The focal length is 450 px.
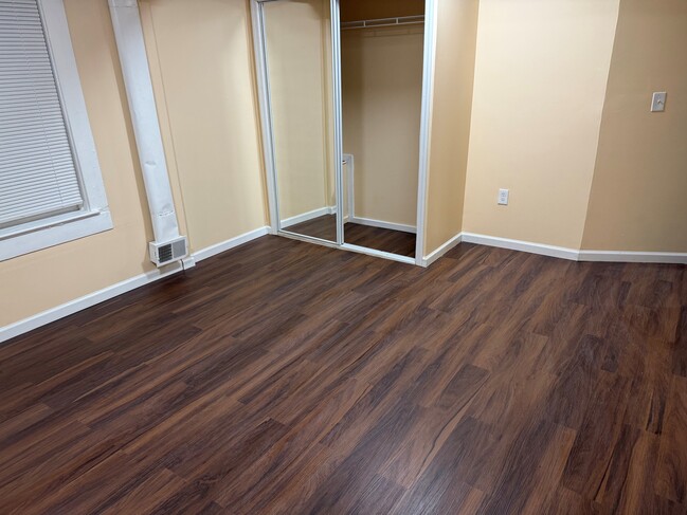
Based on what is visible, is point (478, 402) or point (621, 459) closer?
point (621, 459)

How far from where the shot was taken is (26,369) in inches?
94.7

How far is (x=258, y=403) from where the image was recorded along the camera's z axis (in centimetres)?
211

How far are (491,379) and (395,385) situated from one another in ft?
1.58

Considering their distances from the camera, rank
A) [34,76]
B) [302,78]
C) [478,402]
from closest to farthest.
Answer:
1. [478,402]
2. [34,76]
3. [302,78]

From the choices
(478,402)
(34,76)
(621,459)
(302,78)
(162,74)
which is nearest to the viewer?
(621,459)

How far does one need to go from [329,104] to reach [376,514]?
11.6ft

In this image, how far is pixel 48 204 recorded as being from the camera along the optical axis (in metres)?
2.71

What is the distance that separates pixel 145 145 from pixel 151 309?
43.6 inches

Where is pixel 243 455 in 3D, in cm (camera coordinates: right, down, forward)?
(-40, 80, 182)

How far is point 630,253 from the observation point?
347 centimetres

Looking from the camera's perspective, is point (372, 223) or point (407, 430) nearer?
point (407, 430)

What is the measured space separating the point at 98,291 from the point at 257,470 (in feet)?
6.43

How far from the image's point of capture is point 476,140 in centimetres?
371

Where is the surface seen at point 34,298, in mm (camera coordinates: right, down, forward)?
(-1872, 250, 2739)

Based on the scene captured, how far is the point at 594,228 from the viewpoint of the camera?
347 cm

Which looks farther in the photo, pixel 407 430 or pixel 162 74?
pixel 162 74

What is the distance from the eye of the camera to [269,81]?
151 inches

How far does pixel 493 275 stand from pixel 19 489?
295cm

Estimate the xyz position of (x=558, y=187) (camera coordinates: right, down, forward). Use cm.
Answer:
(166, -54, 348)

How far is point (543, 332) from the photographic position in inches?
103

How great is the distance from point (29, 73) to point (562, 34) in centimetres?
335

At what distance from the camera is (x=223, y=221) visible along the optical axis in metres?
3.87
